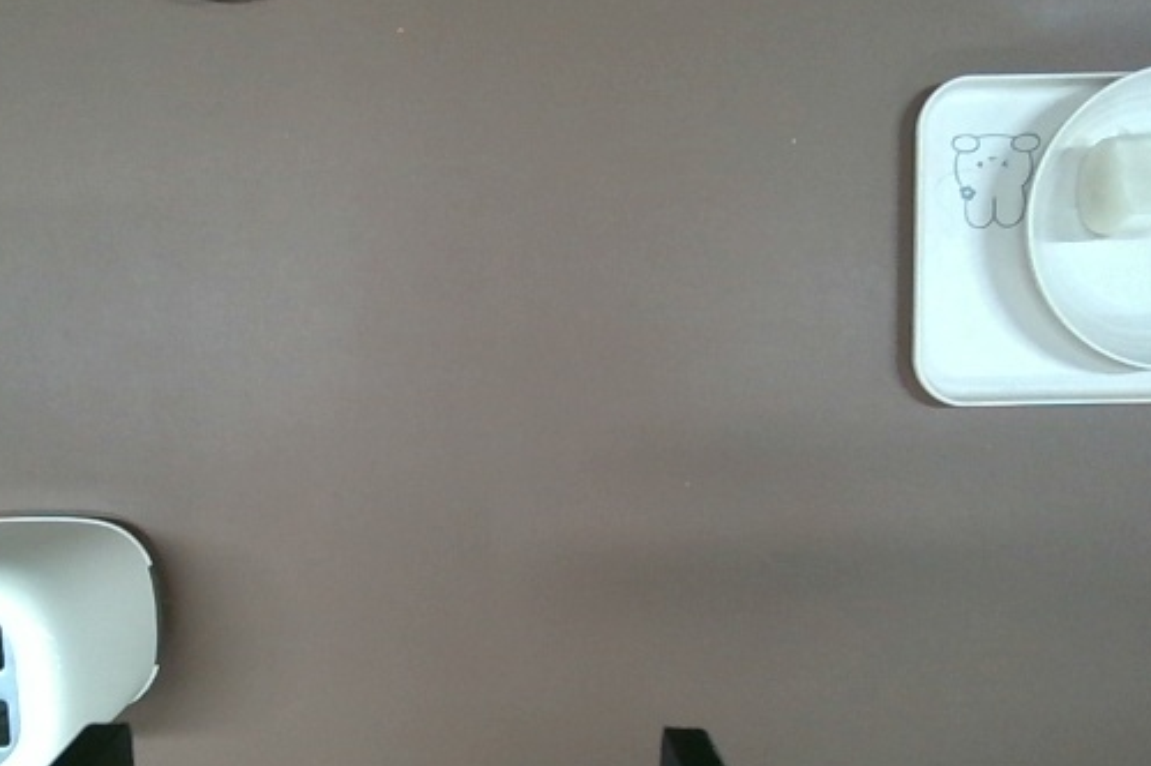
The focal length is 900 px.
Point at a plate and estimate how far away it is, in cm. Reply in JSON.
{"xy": [1112, 305], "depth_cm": 60.9}
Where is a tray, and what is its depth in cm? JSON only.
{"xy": [965, 342], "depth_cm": 61.1}
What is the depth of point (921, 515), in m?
0.623
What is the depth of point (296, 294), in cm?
61.2
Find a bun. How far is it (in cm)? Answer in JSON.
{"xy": [1119, 188], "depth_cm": 59.7}
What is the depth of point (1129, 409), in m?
0.618
